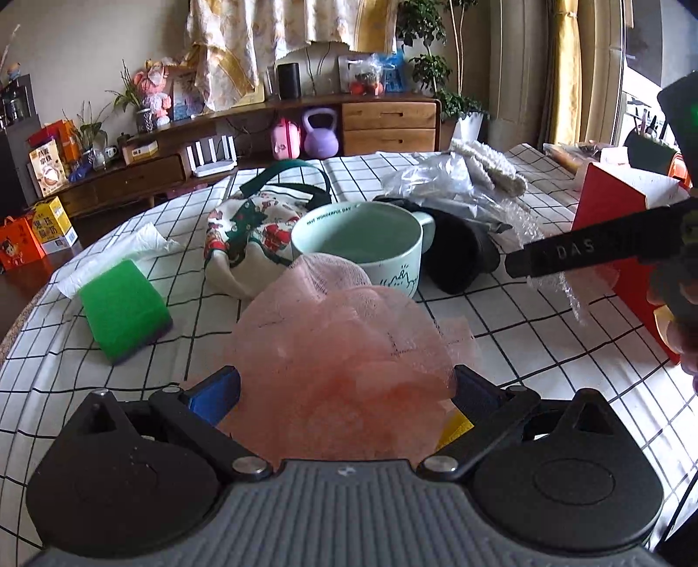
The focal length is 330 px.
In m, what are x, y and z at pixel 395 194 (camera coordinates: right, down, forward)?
(0.041, -0.080, 0.263)

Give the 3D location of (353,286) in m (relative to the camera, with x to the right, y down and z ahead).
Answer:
(0.004, -0.002, 0.156)

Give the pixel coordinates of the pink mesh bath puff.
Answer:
(345, 349)

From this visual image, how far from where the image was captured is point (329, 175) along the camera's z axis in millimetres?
495

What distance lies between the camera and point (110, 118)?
1.412 metres

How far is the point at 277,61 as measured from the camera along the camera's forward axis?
1454mm

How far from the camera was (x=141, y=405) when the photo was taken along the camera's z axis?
8.2cm

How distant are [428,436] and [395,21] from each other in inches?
73.81

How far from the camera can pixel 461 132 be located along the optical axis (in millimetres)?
1554

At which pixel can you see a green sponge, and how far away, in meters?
(124,309), 0.230 meters

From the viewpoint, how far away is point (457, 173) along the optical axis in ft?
0.850

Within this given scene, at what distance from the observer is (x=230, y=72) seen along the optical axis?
137.7 cm

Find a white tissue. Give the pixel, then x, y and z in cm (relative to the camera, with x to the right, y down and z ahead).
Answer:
(127, 253), at (-22.1, -3.7, 27.6)

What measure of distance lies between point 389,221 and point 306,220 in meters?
0.061

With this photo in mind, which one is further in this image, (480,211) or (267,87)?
(267,87)

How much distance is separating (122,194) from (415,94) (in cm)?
173.9

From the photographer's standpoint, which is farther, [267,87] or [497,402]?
[267,87]

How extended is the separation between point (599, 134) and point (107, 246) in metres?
2.109

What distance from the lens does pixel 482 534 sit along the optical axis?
4.1 cm

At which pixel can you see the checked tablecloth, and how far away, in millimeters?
[502, 362], 209 millimeters
